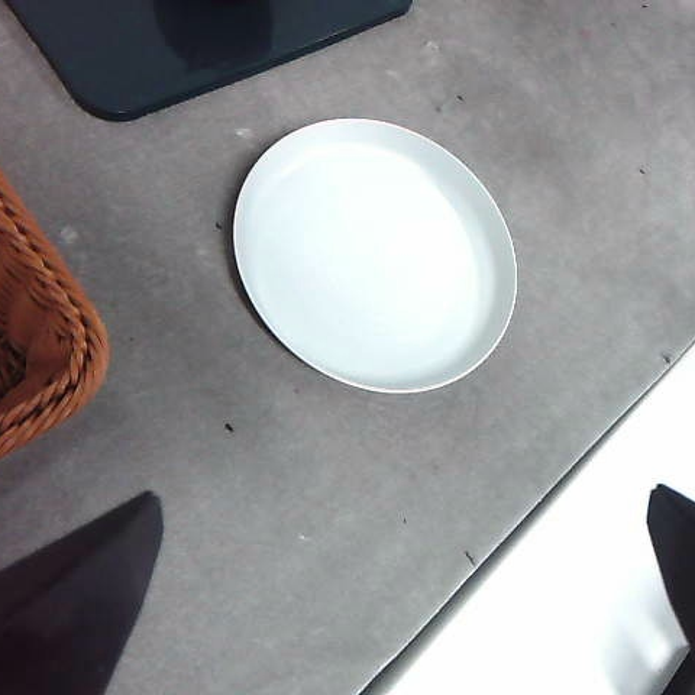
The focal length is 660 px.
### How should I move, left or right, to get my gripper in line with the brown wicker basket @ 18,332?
I'd say left.

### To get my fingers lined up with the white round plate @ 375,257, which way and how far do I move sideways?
For the white round plate @ 375,257: 2.2 centimetres to the left.

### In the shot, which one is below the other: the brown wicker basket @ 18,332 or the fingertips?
The fingertips appear below the brown wicker basket @ 18,332 in the shot.

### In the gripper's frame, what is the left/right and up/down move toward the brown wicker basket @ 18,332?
To line the gripper up with the brown wicker basket @ 18,332 in its own frame, it should move 18.8 centimetres to the left and 3.3 centimetres down.

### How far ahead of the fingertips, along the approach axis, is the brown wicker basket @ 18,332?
The brown wicker basket @ 18,332 is 19.6 centimetres ahead.

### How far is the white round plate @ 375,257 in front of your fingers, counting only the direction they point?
Roughly 31.5 centimetres ahead of the tips.

